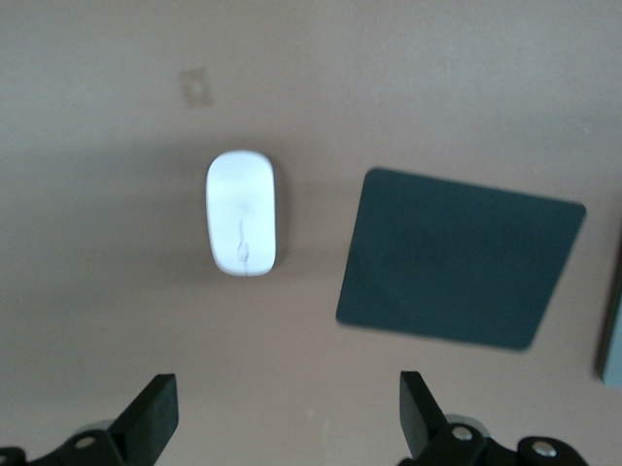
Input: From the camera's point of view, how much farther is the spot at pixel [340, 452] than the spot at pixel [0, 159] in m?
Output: 0.107
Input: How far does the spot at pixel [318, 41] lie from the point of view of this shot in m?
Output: 0.301
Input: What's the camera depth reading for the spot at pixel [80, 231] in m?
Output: 0.355
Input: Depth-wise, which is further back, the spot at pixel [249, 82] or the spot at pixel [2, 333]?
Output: spot at pixel [2, 333]
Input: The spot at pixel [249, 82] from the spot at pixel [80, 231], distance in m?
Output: 0.213
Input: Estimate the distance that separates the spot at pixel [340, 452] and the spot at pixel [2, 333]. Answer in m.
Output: 0.392
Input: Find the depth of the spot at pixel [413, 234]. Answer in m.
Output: 0.353
